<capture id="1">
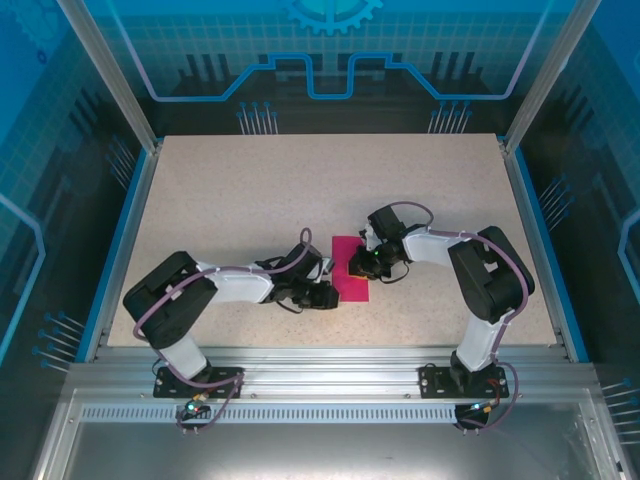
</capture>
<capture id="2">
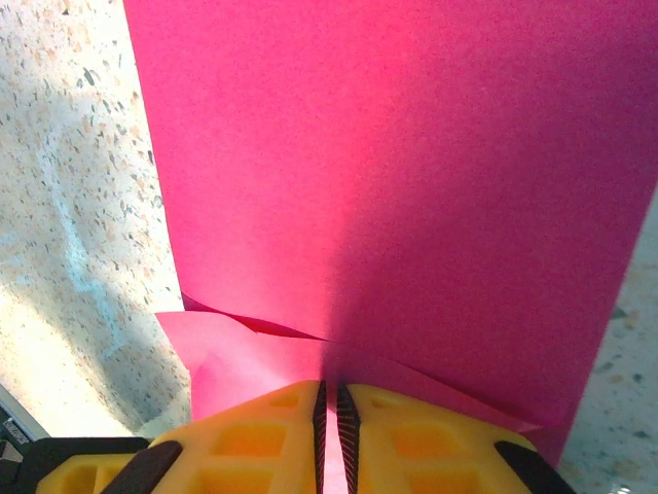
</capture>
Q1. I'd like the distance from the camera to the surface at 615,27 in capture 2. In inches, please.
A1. 1.7 inches.

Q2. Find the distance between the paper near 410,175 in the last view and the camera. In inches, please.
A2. 2.5 inches.

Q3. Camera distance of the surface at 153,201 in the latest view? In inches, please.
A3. 4.3 inches.

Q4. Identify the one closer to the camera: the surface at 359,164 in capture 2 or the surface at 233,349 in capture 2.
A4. The surface at 359,164 in capture 2.

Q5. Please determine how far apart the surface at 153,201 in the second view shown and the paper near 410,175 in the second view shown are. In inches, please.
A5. 3.0 inches.

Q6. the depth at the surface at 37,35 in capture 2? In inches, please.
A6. 4.6 inches.

